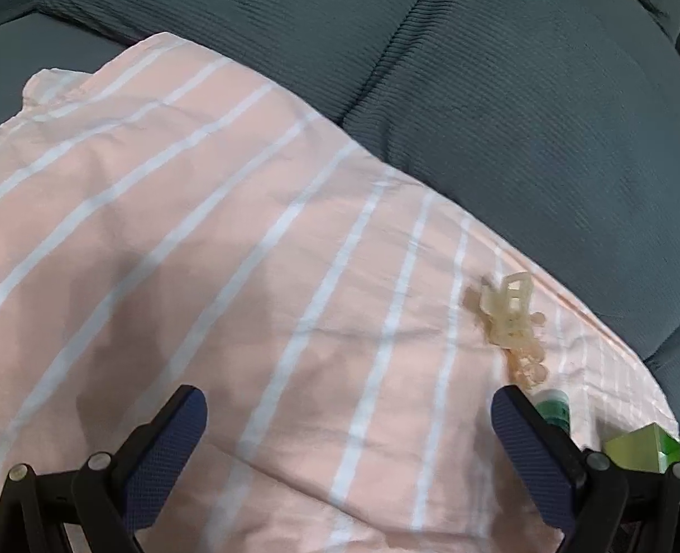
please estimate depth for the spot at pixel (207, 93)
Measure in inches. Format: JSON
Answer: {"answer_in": 11.3}
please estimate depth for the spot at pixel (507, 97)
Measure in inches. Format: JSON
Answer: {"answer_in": 12.7}
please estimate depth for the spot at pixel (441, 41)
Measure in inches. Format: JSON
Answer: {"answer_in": 12.3}
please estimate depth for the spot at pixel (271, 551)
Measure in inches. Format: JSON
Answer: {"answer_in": 4.8}
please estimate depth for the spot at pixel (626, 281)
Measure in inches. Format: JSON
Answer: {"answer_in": 14.9}
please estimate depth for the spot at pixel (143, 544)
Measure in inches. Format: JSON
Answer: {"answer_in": 4.0}
